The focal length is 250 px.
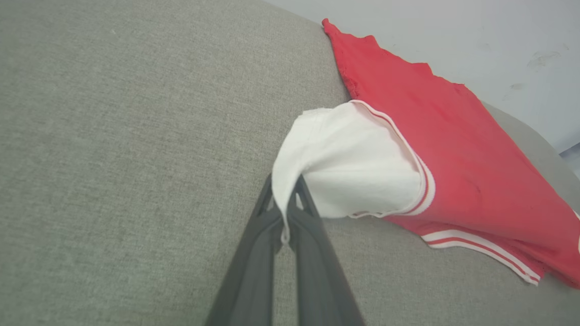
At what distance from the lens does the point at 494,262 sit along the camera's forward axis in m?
0.242

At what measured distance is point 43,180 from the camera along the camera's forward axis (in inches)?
5.63

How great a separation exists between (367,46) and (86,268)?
0.442 m

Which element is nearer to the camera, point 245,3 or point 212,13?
point 212,13

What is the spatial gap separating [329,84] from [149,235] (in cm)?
24.0

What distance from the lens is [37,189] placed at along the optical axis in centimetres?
14.0

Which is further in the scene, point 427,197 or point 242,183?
point 242,183

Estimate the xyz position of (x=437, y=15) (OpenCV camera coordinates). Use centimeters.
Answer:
(36.5, -36.6, 59.0)

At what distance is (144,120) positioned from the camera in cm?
18.3

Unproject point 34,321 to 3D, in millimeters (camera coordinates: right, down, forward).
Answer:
(-129, 80, 117)

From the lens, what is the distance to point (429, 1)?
1.863ft

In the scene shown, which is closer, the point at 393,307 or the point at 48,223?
the point at 48,223

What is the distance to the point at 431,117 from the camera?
0.334m

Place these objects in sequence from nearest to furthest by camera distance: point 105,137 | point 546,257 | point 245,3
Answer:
point 105,137 < point 546,257 < point 245,3

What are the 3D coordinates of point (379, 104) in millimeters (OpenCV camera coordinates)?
(106, -70, 290)

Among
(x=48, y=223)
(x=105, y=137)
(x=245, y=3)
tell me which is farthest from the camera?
(x=245, y=3)

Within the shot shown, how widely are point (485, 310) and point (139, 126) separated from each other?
1.074 ft

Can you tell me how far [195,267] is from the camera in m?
0.151

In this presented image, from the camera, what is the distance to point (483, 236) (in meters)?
0.245

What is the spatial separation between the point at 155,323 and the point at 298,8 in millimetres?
657

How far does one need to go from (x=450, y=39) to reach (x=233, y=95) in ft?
2.242

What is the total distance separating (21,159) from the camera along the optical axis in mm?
144

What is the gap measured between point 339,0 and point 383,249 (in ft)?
1.938
